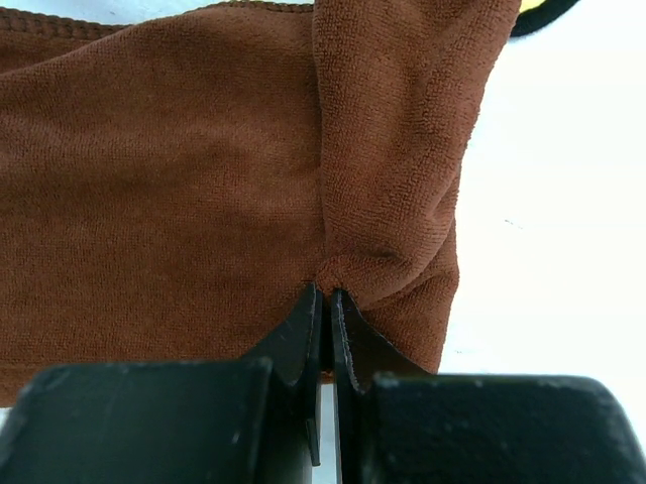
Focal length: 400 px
Could you estimate how far the spot at pixel (475, 331) is from the camera? (Unit: centimeters) Number only.
17.0

Tell me the distance between the spot at pixel (324, 18) and the spot at pixel (440, 49). (Unit: centimeters) Number only.
4.0

Tell me: the spot at pixel (440, 49) or the spot at pixel (524, 363), which is nearer the camera?
spot at pixel (440, 49)

What's the straight distance from the spot at pixel (618, 388) over to the spot at pixel (475, 331)? (Unit: centimeters) Number only.
6.9

Could you figure out which of the spot at pixel (618, 388) and the spot at pixel (324, 18) is farther away?
spot at pixel (618, 388)

